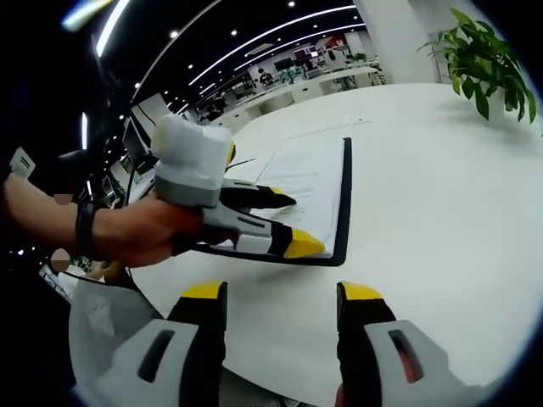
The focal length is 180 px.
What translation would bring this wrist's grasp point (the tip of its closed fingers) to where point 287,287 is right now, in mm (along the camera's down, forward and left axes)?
(31, 67, -6)

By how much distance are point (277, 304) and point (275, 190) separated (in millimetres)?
157

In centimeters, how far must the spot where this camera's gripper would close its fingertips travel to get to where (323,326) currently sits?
7.0

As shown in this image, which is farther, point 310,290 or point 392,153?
point 392,153

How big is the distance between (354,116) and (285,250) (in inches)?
19.79

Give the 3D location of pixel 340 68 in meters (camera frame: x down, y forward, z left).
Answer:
(-3.328, 3.136, -1.491)

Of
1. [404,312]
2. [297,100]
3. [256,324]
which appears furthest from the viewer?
[297,100]

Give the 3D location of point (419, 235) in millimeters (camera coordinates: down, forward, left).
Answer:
(32, 158, -163)

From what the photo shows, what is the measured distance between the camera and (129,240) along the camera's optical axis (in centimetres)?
11.9

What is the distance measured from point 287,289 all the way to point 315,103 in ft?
3.033

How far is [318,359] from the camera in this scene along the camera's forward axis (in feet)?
0.388

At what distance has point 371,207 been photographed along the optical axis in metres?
0.221

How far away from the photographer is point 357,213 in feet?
0.737

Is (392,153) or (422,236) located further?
(392,153)

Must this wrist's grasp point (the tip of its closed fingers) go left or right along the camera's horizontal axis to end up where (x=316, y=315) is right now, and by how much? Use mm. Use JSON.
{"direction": "right", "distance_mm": 34}

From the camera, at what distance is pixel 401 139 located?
29.6 centimetres

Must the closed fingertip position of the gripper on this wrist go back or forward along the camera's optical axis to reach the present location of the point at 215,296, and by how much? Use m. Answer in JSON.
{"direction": "back", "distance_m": 0.043}

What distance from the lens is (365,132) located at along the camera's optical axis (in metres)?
0.375

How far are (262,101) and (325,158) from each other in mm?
2597

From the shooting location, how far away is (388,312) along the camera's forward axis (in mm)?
61

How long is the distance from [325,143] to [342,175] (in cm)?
14.3

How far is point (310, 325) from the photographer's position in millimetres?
149

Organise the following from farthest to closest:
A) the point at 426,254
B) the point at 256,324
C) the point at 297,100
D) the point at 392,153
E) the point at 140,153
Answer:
the point at 297,100
the point at 140,153
the point at 392,153
the point at 256,324
the point at 426,254

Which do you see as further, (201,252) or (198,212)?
(201,252)

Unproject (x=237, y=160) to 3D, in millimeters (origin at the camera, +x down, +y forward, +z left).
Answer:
(-162, 596, 142)

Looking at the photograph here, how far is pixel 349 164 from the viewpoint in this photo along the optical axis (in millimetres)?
307

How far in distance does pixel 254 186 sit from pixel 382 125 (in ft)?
1.234
